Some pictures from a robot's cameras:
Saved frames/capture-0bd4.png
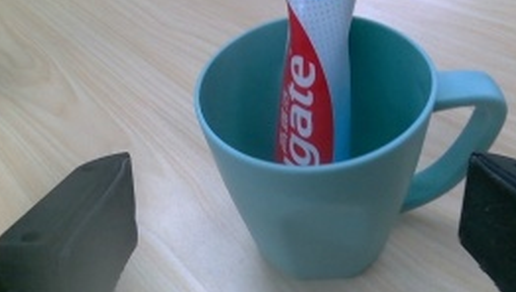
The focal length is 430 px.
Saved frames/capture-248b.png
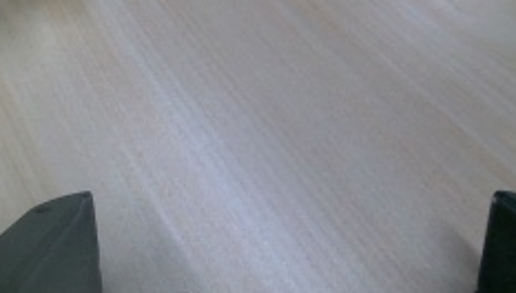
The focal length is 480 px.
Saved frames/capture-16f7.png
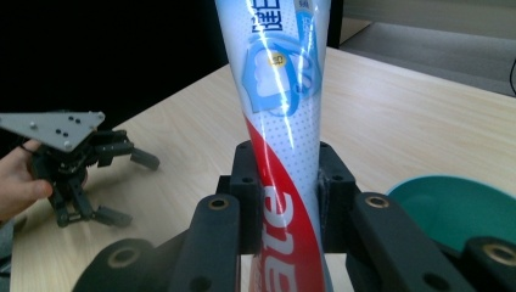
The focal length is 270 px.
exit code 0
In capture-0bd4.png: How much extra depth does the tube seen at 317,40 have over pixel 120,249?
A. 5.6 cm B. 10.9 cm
A. 5.6 cm
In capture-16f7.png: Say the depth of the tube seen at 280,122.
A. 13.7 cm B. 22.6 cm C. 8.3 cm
C. 8.3 cm
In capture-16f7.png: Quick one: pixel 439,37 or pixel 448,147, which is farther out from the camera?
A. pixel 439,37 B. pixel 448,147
A. pixel 439,37
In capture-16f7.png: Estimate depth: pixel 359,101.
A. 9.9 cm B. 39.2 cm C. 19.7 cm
B. 39.2 cm
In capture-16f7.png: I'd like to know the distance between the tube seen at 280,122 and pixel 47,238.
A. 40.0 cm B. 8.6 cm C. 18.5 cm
A. 40.0 cm
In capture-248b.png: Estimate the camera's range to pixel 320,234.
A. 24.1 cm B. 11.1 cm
B. 11.1 cm
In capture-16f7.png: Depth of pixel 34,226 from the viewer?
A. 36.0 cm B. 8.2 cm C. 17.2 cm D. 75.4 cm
A. 36.0 cm
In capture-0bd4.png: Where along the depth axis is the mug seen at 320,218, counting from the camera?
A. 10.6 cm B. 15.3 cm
B. 15.3 cm
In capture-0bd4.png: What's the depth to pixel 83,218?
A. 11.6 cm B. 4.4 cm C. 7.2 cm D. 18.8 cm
C. 7.2 cm
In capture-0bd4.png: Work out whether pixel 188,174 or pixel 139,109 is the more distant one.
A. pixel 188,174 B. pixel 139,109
B. pixel 139,109
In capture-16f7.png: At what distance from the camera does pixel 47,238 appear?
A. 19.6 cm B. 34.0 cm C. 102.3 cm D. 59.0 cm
B. 34.0 cm
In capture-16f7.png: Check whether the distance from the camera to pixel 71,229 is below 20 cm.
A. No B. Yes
A. No
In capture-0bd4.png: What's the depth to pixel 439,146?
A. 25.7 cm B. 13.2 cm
A. 25.7 cm
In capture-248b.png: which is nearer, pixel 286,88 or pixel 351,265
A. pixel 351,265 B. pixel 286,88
A. pixel 351,265
